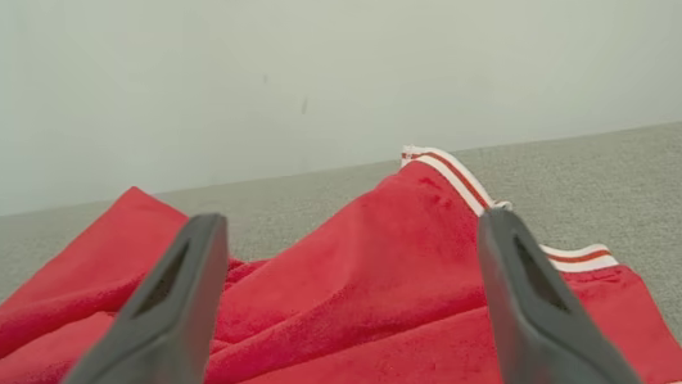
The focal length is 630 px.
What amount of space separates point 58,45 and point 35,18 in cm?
3.2

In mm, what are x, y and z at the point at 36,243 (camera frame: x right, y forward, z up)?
(-214, 453, -36)

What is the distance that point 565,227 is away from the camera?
1.085 ft

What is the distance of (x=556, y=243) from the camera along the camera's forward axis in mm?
318

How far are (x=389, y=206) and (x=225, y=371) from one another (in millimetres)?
111

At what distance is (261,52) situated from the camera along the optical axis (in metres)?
0.63

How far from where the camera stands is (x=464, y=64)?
60.8 cm

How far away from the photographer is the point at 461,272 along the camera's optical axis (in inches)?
10.67

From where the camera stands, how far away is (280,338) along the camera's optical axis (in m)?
0.23

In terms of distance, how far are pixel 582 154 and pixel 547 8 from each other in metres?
0.22

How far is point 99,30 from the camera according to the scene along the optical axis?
2.112ft

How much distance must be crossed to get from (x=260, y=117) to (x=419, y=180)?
1.228 ft

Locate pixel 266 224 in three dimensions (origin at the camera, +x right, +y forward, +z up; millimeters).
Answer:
(-48, 407, -21)

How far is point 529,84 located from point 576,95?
0.05 meters

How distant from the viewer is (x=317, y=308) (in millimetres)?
238

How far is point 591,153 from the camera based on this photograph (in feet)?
1.34

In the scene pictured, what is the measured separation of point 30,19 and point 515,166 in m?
0.51

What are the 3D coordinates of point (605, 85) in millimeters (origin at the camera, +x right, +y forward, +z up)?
(255, 596, 103)
